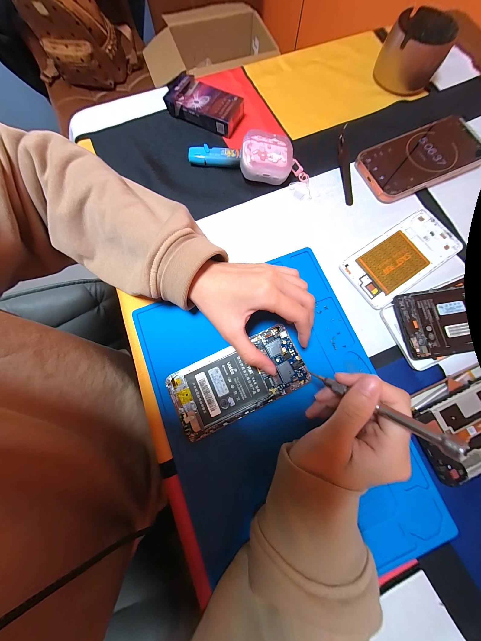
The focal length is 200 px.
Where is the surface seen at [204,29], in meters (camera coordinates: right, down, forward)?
(-0.118, -0.952, 0.665)

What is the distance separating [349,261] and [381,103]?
0.276 meters

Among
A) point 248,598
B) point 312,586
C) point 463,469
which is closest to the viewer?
point 312,586

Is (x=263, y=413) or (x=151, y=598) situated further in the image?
(x=151, y=598)

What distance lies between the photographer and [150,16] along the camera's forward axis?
0.799 metres

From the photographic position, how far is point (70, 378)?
0.836 ft

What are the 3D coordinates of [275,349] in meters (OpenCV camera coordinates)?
(0.038, 0.032, 0.219)

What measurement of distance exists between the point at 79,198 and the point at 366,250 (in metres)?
0.326

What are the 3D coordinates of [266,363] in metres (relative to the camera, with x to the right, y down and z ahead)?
(0.023, 0.039, 0.185)

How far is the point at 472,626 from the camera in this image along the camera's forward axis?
0.178 meters

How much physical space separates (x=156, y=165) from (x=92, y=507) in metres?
0.453

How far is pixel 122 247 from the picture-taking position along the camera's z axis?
220 millimetres

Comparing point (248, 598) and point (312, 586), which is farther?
point (248, 598)

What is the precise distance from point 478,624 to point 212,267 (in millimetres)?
397

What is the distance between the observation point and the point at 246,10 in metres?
0.671

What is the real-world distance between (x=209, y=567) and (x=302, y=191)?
419mm

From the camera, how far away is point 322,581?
0.136 meters

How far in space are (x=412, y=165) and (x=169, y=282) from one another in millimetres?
350

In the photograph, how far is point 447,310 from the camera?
229 mm

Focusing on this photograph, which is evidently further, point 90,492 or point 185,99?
point 185,99

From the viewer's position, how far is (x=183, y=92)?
0.941 ft

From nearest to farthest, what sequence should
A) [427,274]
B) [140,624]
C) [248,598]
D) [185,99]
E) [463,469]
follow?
[248,598], [463,469], [427,274], [185,99], [140,624]

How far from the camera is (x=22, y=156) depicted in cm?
20.3
